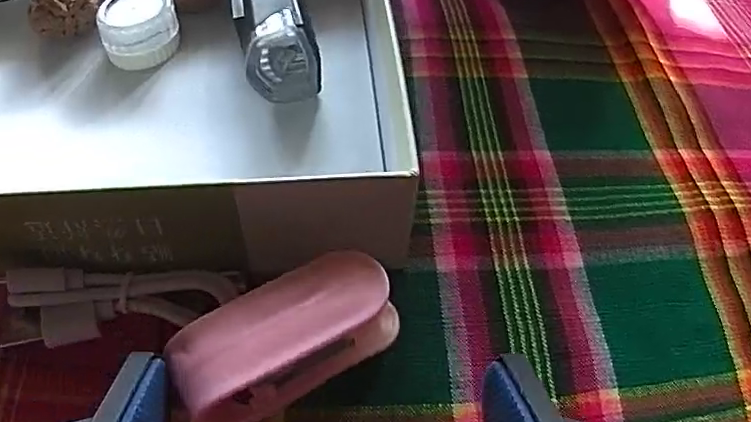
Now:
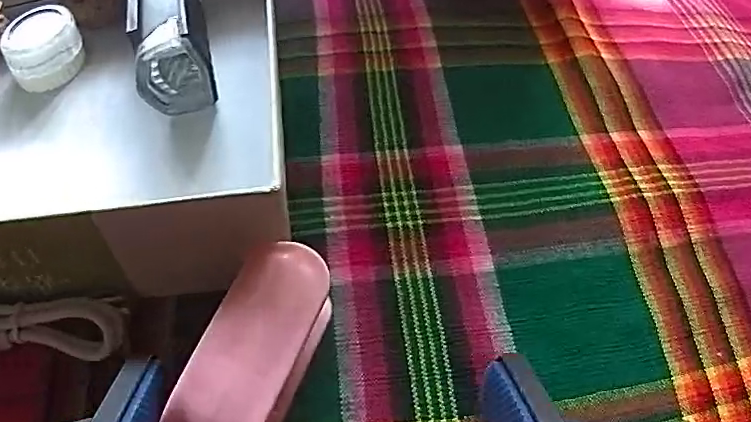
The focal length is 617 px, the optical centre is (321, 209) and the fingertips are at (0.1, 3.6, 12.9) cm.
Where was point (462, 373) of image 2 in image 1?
[558, 357]
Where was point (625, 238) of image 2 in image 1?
[695, 245]
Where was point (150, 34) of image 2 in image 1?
[263, 22]
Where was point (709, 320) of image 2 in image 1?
out of view
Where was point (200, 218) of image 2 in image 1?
[336, 196]
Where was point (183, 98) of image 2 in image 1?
[287, 86]
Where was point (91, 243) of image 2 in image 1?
[222, 214]
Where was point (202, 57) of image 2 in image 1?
[312, 48]
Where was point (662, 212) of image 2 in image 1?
[726, 224]
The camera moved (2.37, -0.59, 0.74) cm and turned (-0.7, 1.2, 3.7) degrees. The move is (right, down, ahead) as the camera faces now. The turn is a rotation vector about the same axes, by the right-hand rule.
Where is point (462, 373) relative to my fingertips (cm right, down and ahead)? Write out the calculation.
Same point in image 1: (558, 357)
Lens distortion: too large to triangulate
Estimated depth ~ 12.6 cm
Right of the camera ~ 3.0 cm
Down from the camera ~ 3.5 cm
From the fingertips = (right, down, depth) - fingertips = (3.0, 3.5, 12.6) - (0.1, 3.6, 12.9) = (2.9, -0.1, -0.3) cm
Would the fingertips close on that exact spot? maybe
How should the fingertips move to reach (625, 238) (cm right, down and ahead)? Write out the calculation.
Same point in image 1: (695, 245)
Lens distortion: too large to triangulate
Estimated depth ~ 14.3 cm
Right of the camera ~ 7.7 cm
Down from the camera ~ 0.7 cm
From the fingertips = (right, down, depth) - fingertips = (7.7, 0.7, 14.3) - (0.1, 3.6, 12.9) = (7.6, -2.9, 1.4) cm
Would the fingertips close on that exact spot? no
